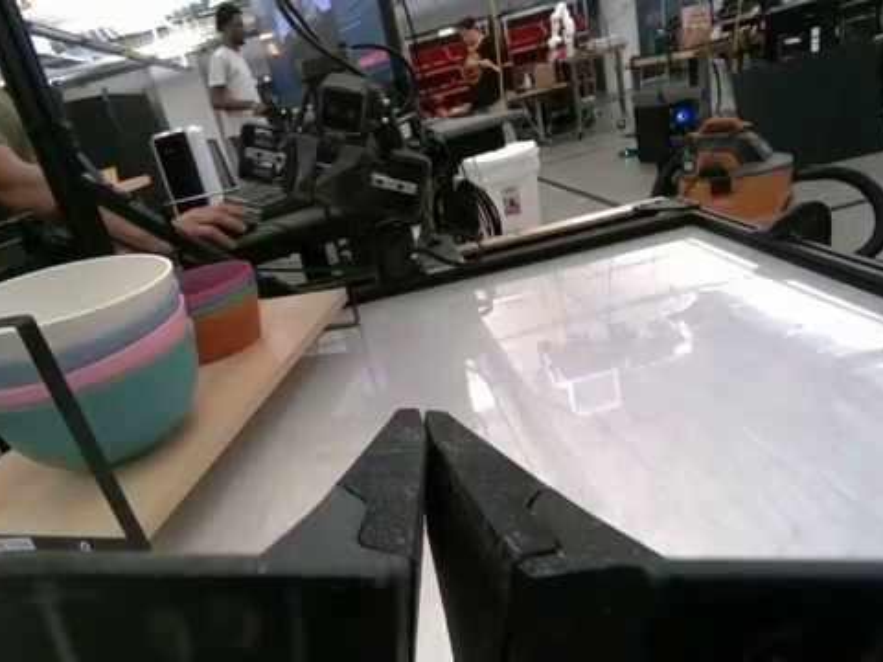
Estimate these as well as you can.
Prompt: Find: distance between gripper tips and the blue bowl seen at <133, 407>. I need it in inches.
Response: 13.2 inches.

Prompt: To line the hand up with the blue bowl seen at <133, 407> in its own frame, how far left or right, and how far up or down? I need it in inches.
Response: Left: 6.5 inches, down: 5.1 inches.

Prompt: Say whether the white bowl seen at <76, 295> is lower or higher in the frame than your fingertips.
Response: Higher.

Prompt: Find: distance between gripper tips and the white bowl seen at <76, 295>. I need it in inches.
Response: 16.7 inches.

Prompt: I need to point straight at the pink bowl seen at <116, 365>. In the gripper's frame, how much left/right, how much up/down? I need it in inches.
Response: Left: 6.6 inches, down: 3.8 inches.

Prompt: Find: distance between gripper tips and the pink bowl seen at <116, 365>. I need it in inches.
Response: 12.5 inches.

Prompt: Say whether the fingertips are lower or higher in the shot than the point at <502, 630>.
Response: Higher.

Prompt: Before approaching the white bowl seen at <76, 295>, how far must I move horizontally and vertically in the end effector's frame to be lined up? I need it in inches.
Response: Left: 9.2 inches, down: 3.0 inches.

